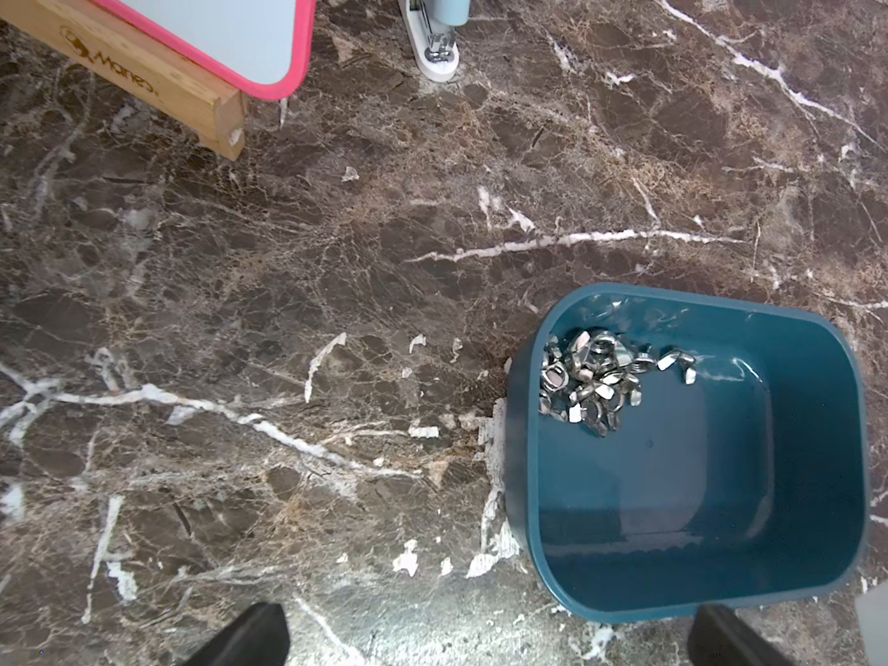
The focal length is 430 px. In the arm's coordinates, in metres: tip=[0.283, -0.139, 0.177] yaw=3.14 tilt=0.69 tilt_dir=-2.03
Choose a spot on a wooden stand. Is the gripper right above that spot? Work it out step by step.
Wooden stand: pixel (72, 25)
Where the gripper would land: (391, 517)
Gap right in the image ≈ -0.136 m
Gap up in the image ≈ 0.193 m
Image right, in the arm's axes = (cos(yaw), sin(yaw)) = (cos(3.14), sin(3.14)) = (-1.000, 0.002)
Image up, in the arm's axes = (-sin(yaw), cos(yaw)) = (-0.002, -1.000)
Move = gap right × image right + gap up × image up = -0.136 × (-1.000, 0.002) + 0.193 × (-0.002, -1.000) = (0.136, -0.193) m
New position = tip + move = (0.283, -0.139) + (0.136, -0.193) = (0.419, -0.332) m
Length of the move = √(0.136² + (-0.193)²) = 0.236 m
Lined up (within 0.02 m)? 0.236 ≥ 0.02, so no
